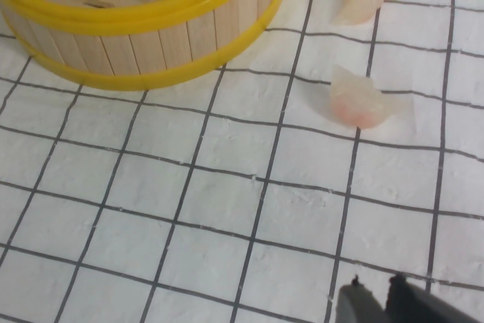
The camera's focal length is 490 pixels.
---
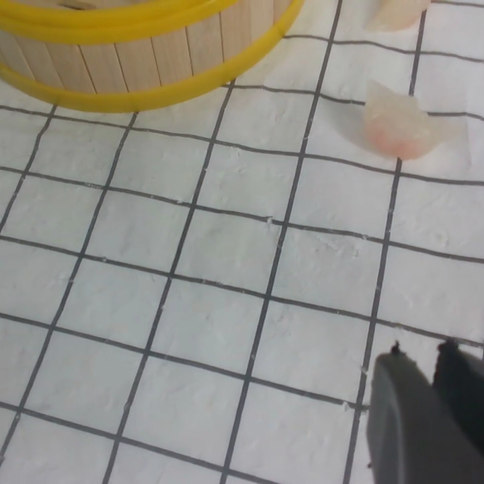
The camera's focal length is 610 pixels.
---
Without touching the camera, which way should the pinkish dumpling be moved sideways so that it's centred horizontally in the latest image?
Left.
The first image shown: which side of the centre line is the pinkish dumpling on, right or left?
Right.
